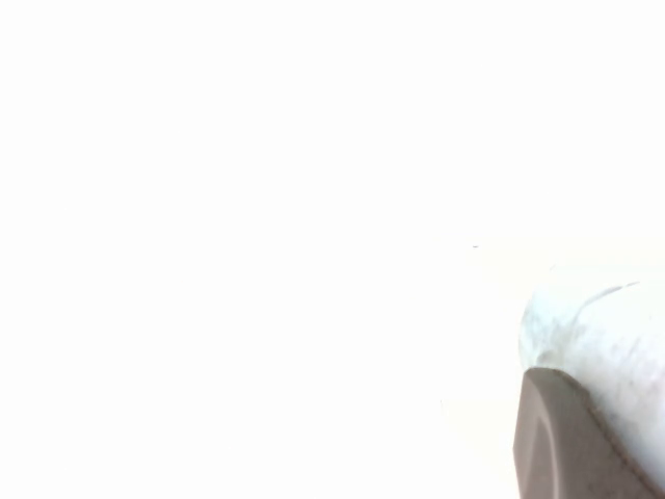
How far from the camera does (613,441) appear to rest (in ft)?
0.291

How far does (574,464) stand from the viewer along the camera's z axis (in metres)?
0.083

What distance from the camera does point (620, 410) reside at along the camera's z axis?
0.326ft

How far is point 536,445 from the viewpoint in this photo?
0.105 m

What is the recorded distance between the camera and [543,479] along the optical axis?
0.331ft

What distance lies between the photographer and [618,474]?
80 millimetres

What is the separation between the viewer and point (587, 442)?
88 millimetres

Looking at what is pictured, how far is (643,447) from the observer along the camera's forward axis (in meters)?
0.092

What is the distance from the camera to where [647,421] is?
0.095m
